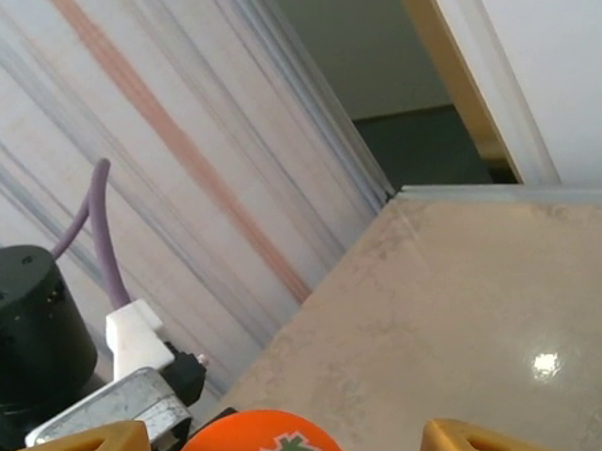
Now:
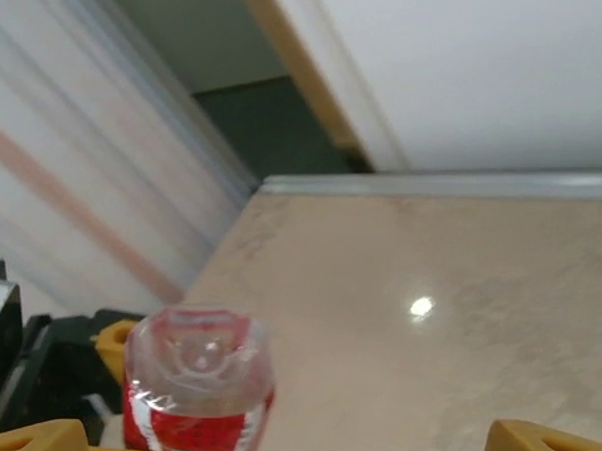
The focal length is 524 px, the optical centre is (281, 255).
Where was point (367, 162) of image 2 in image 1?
[515, 173]
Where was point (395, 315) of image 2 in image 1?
[542, 316]
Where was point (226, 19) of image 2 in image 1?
[364, 52]
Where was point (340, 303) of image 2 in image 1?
[477, 302]
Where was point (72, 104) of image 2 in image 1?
[232, 99]
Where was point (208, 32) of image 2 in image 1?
[346, 65]
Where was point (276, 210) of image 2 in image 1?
[412, 214]
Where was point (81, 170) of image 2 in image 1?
[233, 160]
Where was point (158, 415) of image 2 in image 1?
moved
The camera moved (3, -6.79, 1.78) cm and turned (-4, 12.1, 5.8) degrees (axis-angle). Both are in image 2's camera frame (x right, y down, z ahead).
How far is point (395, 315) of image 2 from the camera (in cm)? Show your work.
Match in image 1: (542, 316)
Lens distortion: small
With the camera's turn undone = (542, 316) rotated by (4, -12.1, -5.8) degrees = (417, 257)
Disparity in y = 257 - 315 = -58 px
Pixels from centre = 257 - 255 = 2 px
Depth = (focal length * move down - pixels from centre * move ahead) / disparity = (524 * (-6.79) - 2 * 1.78) / (-58) = (-3557.96 - 3.56) / (-58) = -3561.52 / (-58) = 61.4 cm
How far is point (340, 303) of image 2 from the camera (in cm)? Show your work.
Match in image 1: (477, 302)
Lens distortion: small
With the camera's turn undone = (477, 302) rotated by (4, -12.1, -5.8) degrees = (360, 250)
Disparity in y = 250 - 303 = -53 px
Pixels from centre = 250 - 255 = -5 px
Depth = (focal length * move down - pixels from centre * move ahead) / disparity = (524 * (-6.79) - (-5) * 1.78) / (-53) = (-3557.96 - (-8.9)) / (-53) = -3549.06 / (-53) = 67.0 cm
